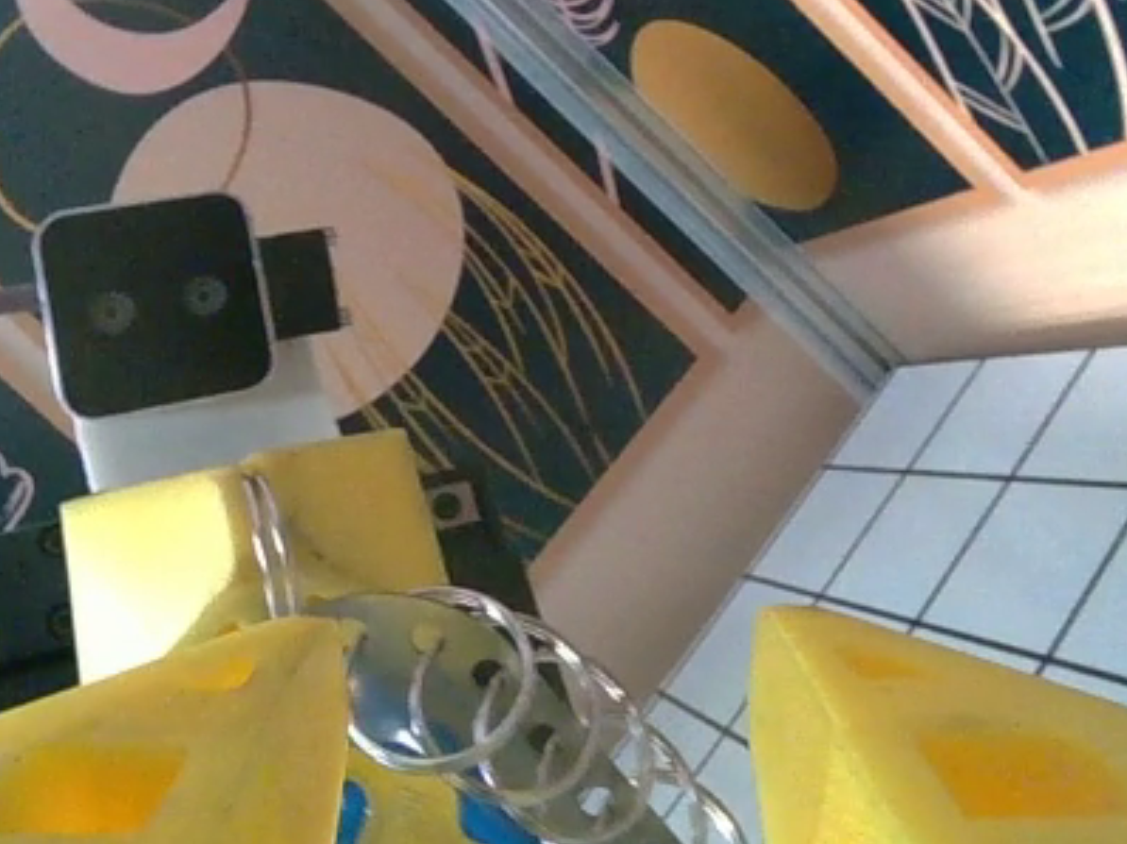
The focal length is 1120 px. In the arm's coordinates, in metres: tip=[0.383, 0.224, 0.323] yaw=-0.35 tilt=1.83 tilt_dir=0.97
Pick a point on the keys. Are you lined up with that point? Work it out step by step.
Keys: at (428, 686)
Spot straight below the gripper: below the image
Offset right in the image ≈ -0.023 m
Offset up in the image ≈ 0.035 m
Image right, in the arm's axes = (cos(yaw), sin(yaw)) = (cos(-0.35), sin(-0.35)) = (0.939, -0.343)
Image up, in the arm's axes = (-sin(yaw), cos(yaw)) = (0.343, 0.939)
Move = offset right · image right + offset up · image up = -0.023 · (0.939, -0.343) + 0.035 · (0.343, 0.939) = (-0.010, 0.041) m
Goal = tip + move = (0.383, 0.224) + (-0.010, 0.041) = (0.373, 0.265) m
Distance to move = √((-0.010)² + 0.041²) = 0.042 m
Lined up (within 0.02 m)? 0.042 ≥ 0.02, so no
